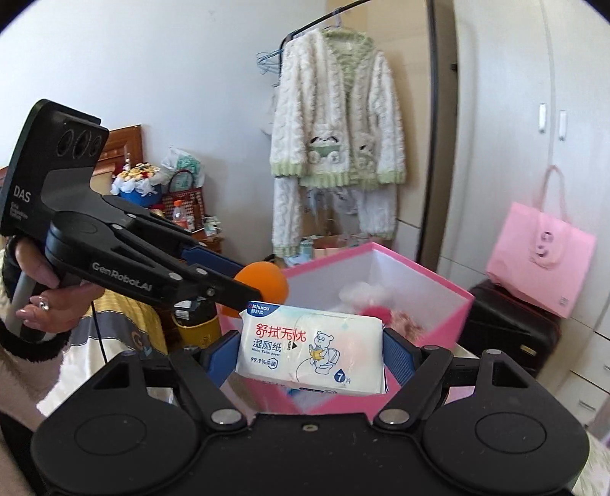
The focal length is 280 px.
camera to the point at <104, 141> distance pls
6.2 in

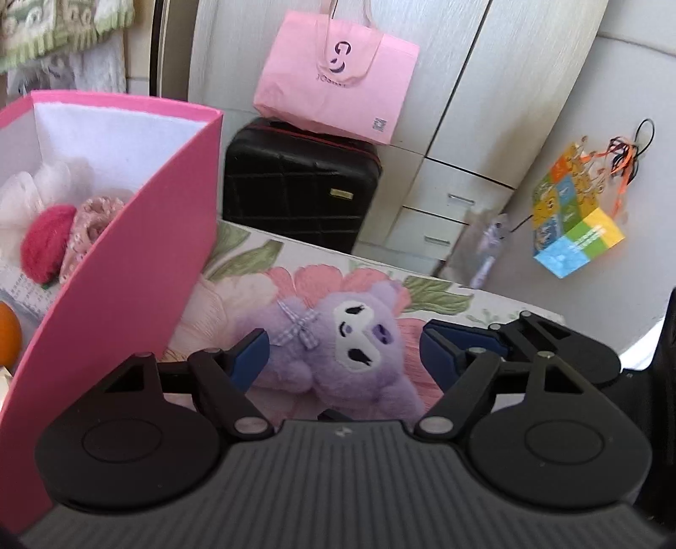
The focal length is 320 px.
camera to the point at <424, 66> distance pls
26.2 in

